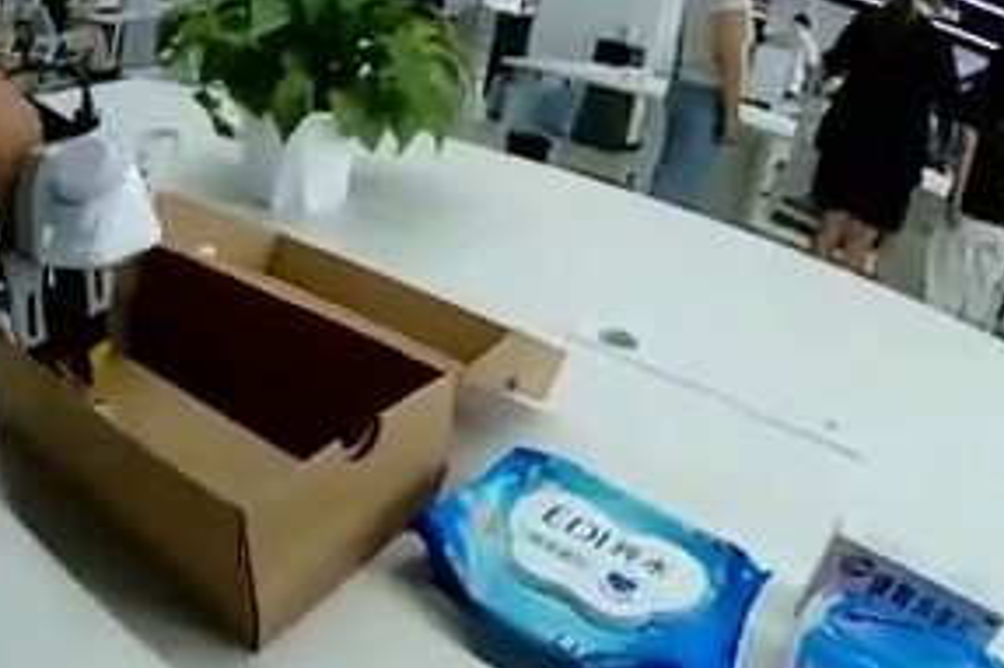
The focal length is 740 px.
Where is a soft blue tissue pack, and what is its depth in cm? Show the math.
Pixel: (578, 571)
Opposite edges: (439, 503), (736, 651)
Apparent size = sqrt((736 - 439)**2 + (651 - 503)**2) = 332 px
Actual size ~ 16.6 cm
Distance = focal length * actual size / apparent size = 740 * 16.6 / 332 = 37.0 cm
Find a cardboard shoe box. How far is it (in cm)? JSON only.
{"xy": [260, 431], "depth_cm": 46.1}
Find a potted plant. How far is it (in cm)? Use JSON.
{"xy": [330, 64], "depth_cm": 72.8}
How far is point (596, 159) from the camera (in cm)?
456.7
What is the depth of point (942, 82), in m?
2.325
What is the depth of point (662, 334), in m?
0.727
